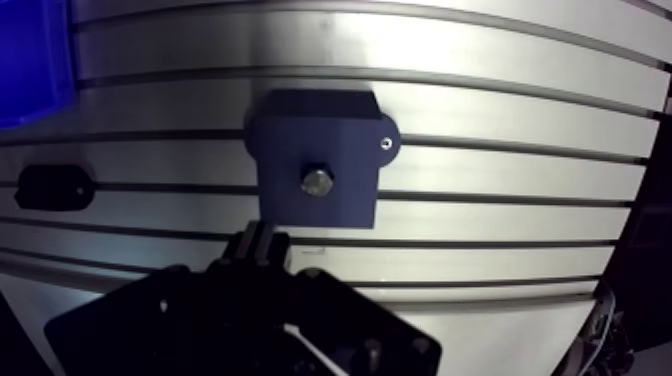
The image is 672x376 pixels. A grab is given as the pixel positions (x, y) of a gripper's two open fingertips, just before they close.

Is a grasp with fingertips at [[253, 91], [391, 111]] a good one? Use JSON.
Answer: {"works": true}

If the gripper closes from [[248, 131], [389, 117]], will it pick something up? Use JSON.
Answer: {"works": true}

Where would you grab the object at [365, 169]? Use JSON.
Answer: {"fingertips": [[250, 160], [387, 163]]}

